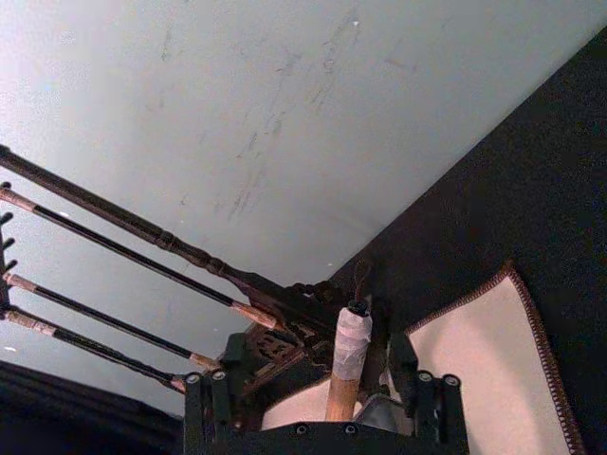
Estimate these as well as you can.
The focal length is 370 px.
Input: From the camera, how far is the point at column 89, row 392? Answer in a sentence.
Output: The z-distance from the camera to the point at column 89, row 392 is 0.991m.
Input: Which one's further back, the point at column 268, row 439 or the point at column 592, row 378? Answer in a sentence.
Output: Of the point at column 268, row 439 and the point at column 592, row 378, the one farther from the camera is the point at column 592, row 378.
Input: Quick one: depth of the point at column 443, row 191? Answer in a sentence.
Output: The scene depth at the point at column 443, row 191 is 0.361m.
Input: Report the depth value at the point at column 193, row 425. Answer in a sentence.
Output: The distance from the camera to the point at column 193, row 425 is 0.121m.
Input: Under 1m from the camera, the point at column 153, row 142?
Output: Yes
